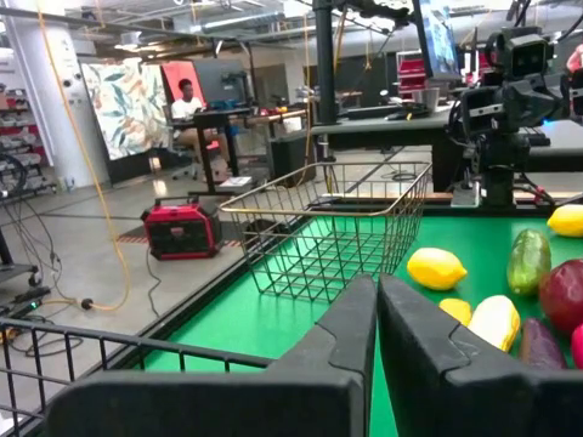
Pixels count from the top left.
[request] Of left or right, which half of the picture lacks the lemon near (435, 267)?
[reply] left
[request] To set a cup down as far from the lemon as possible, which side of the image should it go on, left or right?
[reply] left
